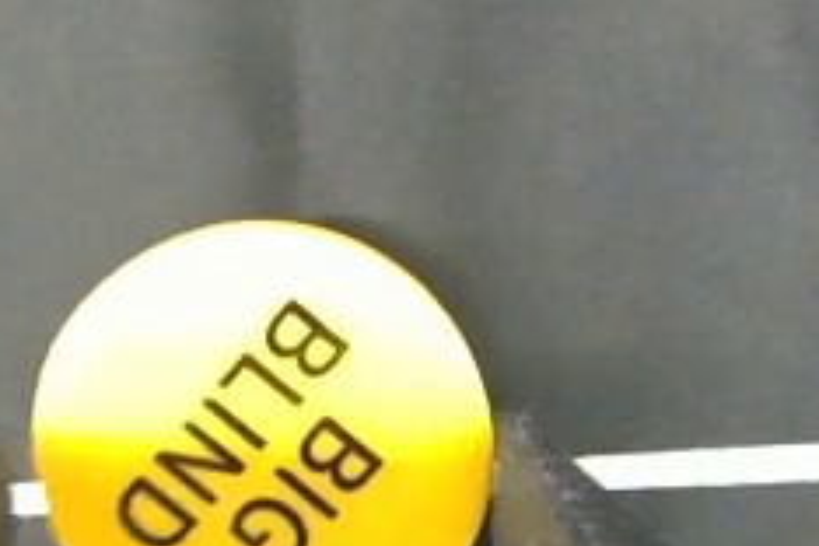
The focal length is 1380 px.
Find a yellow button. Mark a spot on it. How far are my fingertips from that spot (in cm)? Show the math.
Where the fingertips would meet: at (250, 466), depth ~ 14.9 cm
Yellow button: at (264, 414), depth ~ 15.7 cm
Ahead = object depth - fingertip depth = 15.7 - 14.9 = 0.8 cm
Right of the fingertips ~ 0.1 cm
Down from the fingertips ~ -0.5 cm
Straight-line distance = sqrt(ahead**2 + right**2 + down**2) = sqrt(0.8**2 + 0.1**2 + (-0.5)**2) = 0.9 cm
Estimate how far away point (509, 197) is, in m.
0.16
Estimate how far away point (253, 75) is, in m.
0.17
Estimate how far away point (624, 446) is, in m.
0.16
